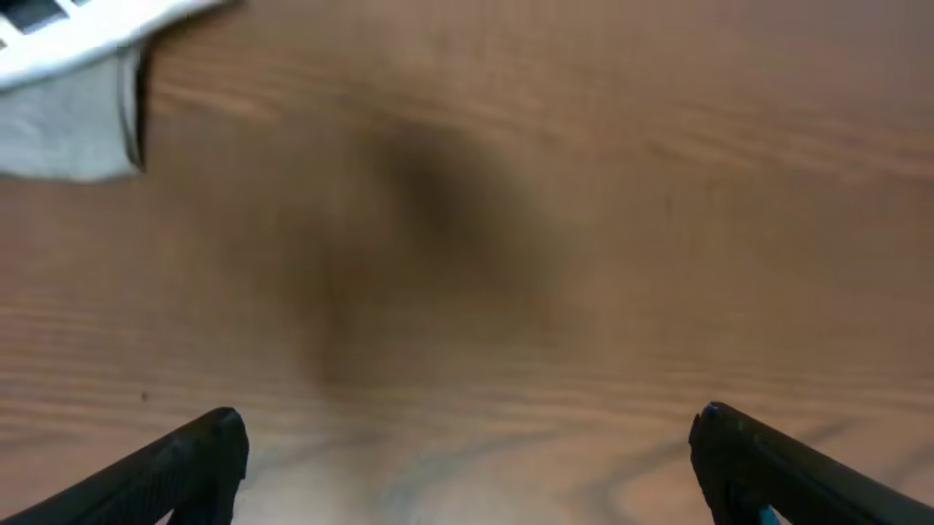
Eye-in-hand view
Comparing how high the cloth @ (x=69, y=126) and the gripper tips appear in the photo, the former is higher.
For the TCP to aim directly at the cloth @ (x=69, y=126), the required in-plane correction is 21 centimeters to the left and 3 centimeters up.
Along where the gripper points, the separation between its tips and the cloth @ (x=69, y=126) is 18 centimeters.
